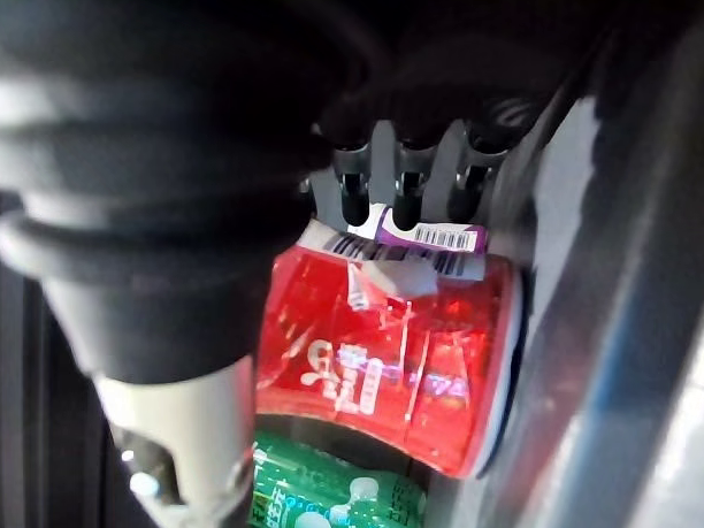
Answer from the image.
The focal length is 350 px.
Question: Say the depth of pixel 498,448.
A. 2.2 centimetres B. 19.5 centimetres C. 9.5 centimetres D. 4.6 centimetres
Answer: C.

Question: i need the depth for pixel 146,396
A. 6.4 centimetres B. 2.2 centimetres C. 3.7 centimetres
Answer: A.

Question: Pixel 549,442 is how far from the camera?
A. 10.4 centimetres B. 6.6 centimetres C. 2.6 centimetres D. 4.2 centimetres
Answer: B.

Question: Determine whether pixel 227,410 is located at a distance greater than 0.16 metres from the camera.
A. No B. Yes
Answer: A.

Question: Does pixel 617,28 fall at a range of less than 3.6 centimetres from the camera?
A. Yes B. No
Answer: B.

